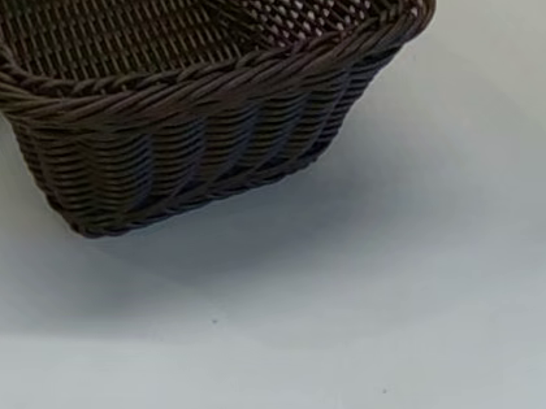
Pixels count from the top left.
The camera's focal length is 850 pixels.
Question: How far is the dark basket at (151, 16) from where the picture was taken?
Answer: 0.58 m

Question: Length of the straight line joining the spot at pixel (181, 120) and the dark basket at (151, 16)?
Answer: 0.22 m

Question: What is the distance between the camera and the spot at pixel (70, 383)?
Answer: 0.38 m

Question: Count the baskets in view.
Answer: One basket

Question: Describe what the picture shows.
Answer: A dark brown woven basket, partly cut off by the top and left edges, sits on a plain pale surface and casts a soft shadow.

